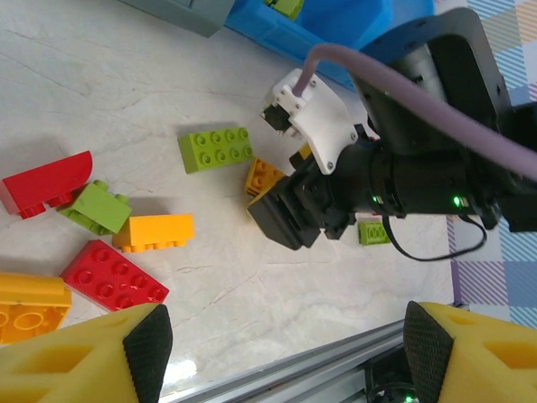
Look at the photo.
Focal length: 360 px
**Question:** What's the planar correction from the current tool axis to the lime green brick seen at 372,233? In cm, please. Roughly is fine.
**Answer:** right: 12 cm / down: 20 cm

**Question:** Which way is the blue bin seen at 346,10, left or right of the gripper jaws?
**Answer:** right

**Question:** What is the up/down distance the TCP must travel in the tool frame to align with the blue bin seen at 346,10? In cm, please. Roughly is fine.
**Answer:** up: 8 cm

